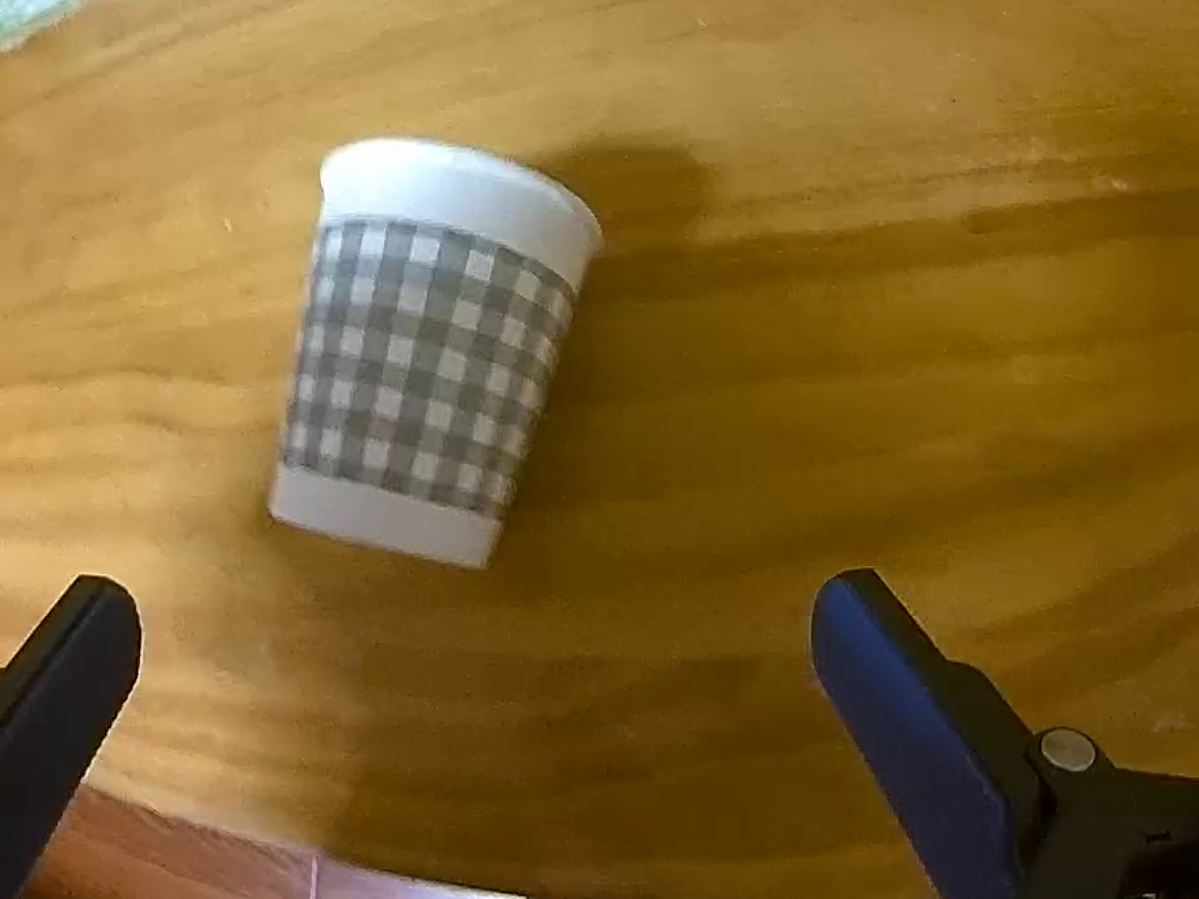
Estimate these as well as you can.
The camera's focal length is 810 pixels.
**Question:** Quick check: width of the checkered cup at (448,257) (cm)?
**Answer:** The breadth of the checkered cup at (448,257) is about 5.7 centimeters.

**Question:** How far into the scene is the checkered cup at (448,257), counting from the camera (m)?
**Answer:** The range from the camera to the checkered cup at (448,257) is 0.167 meters.

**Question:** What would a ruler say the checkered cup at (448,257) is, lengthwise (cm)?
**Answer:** The real-world length of the checkered cup at (448,257) comes to approximately 8.5 centimeters.

